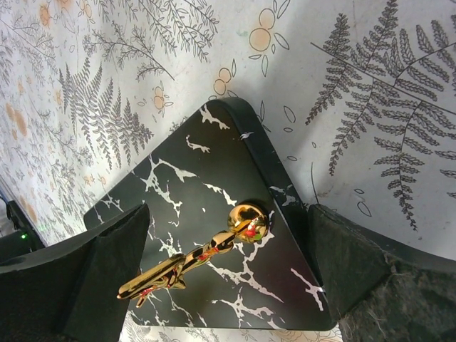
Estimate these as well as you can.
- gap fingertips the gold hook at (247, 221): 1 centimeter
